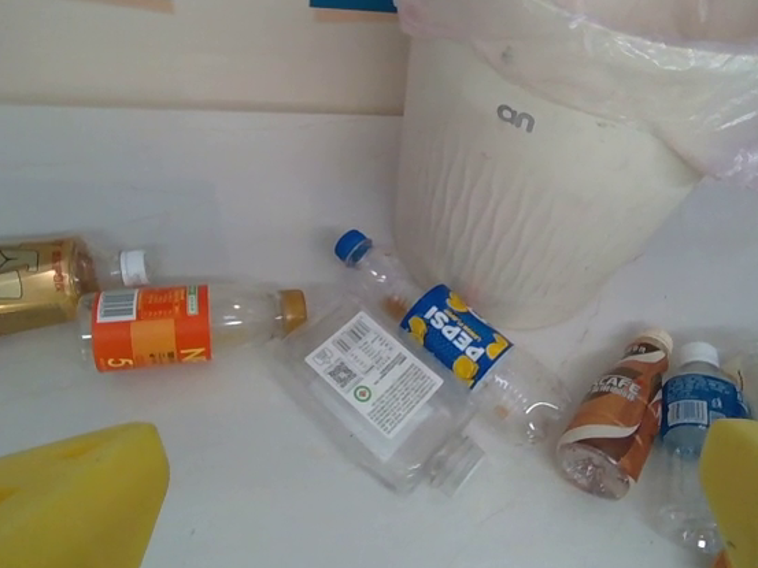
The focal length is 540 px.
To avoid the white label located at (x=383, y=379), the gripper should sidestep right.
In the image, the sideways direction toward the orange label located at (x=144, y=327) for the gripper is left.
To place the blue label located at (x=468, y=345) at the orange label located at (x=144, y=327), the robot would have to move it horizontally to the left in the image.
